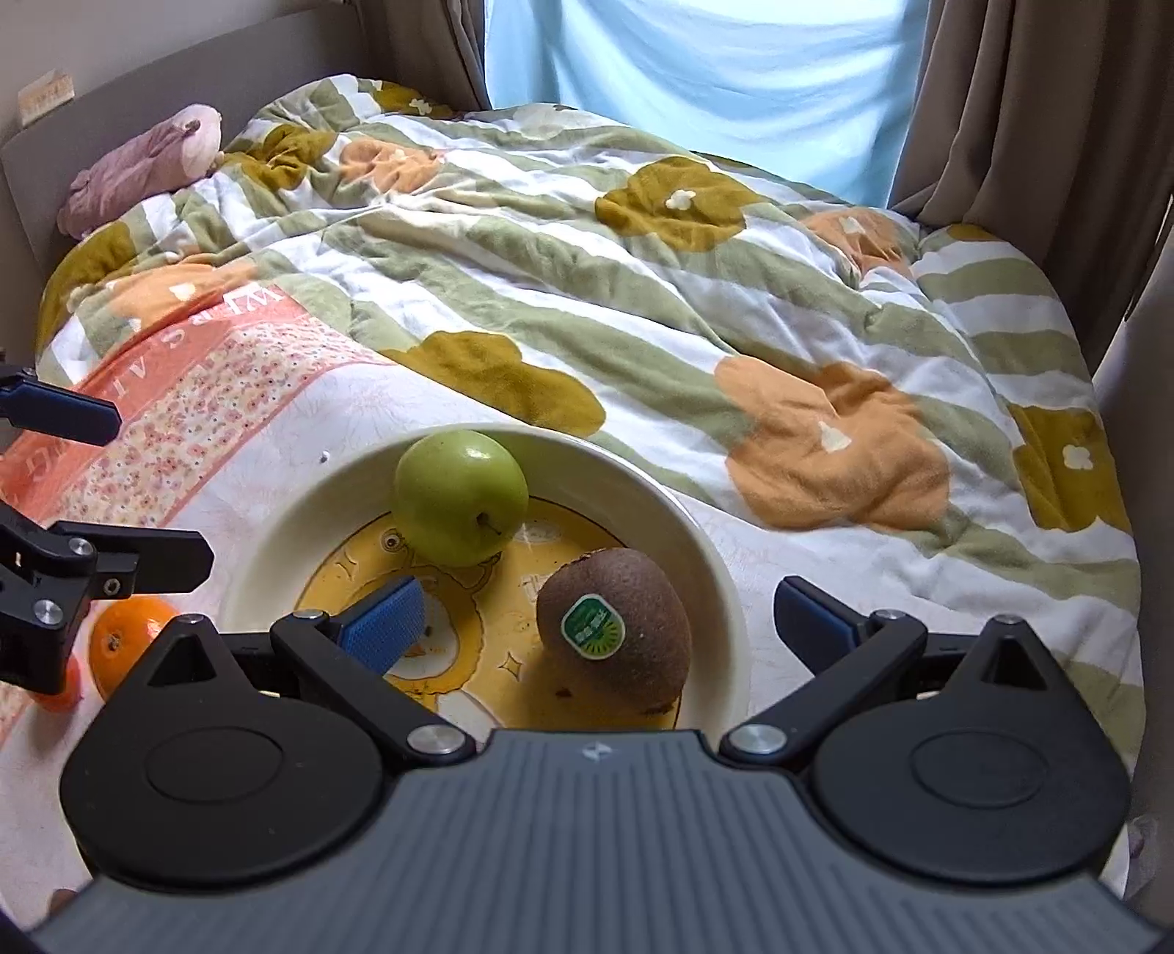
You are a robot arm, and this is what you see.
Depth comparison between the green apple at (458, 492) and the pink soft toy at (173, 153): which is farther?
The pink soft toy is farther.
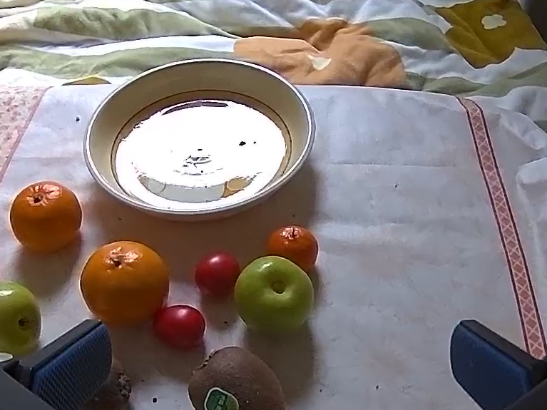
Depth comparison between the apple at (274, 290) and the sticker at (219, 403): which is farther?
The apple is farther.
